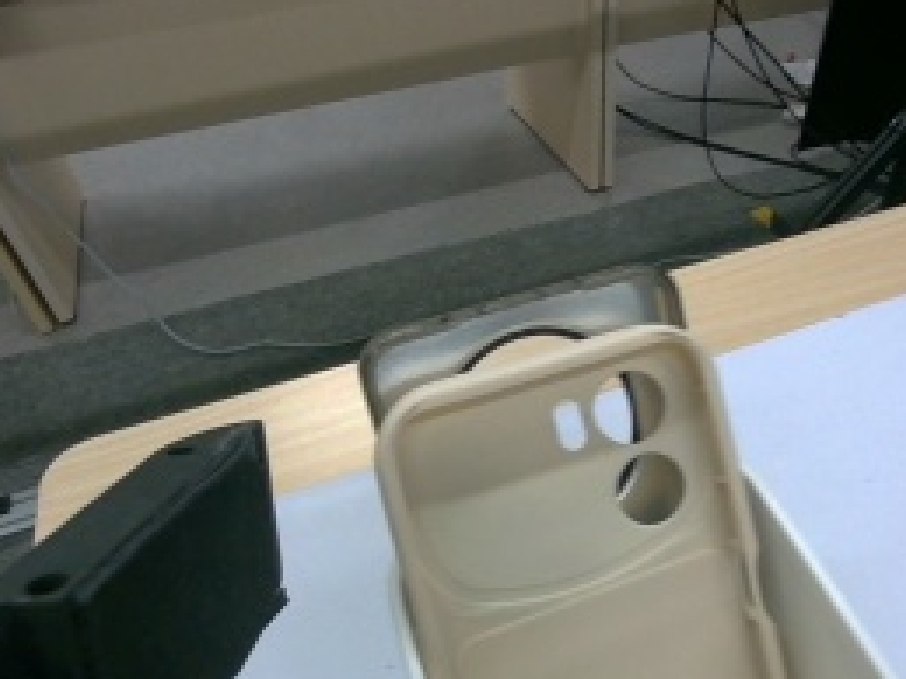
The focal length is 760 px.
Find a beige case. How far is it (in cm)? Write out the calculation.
Location: (568, 509)
Opposite edges: (419, 638), (753, 564)
Size in the image = √((753 - 419)² + (638 - 564)²) = 342 px
True size ≈ 8.3 cm
Distance from the camera = focal length × true size / size in the image = 760 × 8.3 / 342 = 18.4 cm
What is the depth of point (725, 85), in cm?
212.2
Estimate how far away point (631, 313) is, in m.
0.186
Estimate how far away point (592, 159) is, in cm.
177.2
